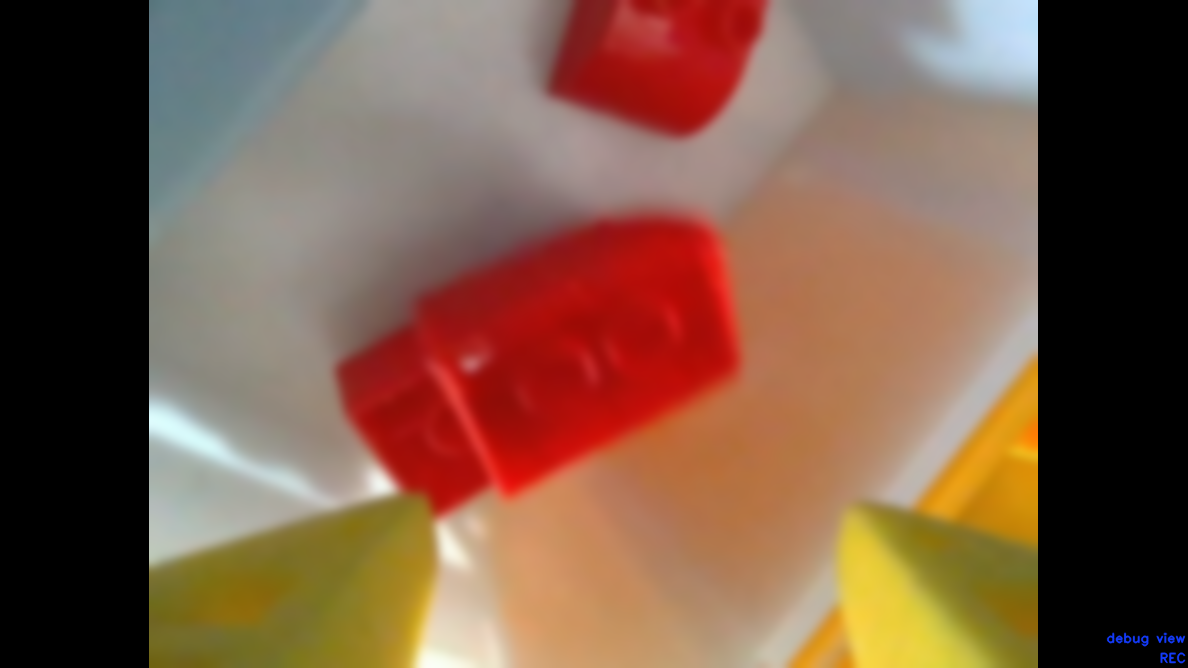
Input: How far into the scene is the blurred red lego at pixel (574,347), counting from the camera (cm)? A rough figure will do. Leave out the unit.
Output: 12
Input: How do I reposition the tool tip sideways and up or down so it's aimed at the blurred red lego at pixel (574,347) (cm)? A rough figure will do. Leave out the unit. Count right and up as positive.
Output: -1, 1
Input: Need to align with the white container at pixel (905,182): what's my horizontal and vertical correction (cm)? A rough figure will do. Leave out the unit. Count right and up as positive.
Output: 6, 3
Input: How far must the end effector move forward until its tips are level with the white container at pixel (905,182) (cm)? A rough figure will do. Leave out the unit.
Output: 7
